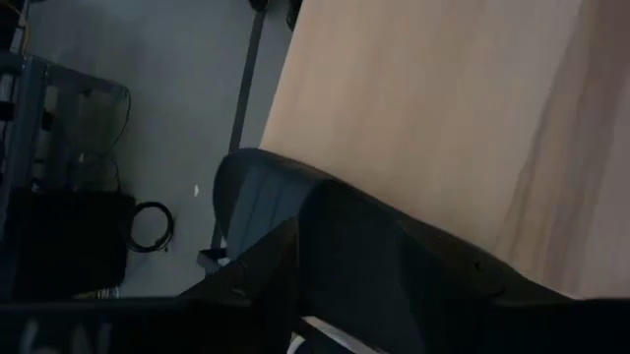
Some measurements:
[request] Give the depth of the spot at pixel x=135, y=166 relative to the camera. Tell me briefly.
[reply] 84.0 inches from the camera.
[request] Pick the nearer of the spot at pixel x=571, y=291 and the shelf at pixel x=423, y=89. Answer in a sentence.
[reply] The shelf at pixel x=423, y=89 is nearer the lens.
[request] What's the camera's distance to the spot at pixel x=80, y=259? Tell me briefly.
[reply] Roughly 73.0 inches.
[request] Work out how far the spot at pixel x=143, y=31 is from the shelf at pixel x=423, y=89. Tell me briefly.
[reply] Just about 102.9 inches.
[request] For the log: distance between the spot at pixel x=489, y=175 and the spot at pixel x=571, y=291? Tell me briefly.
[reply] About 7.0 inches.
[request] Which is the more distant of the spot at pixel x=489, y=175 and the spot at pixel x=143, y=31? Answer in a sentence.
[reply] The spot at pixel x=143, y=31 is further.
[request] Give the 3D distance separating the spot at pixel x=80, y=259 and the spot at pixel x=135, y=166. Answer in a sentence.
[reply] My estimate is 25.4 inches.
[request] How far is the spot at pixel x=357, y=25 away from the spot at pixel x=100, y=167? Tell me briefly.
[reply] roughly 104.2 inches
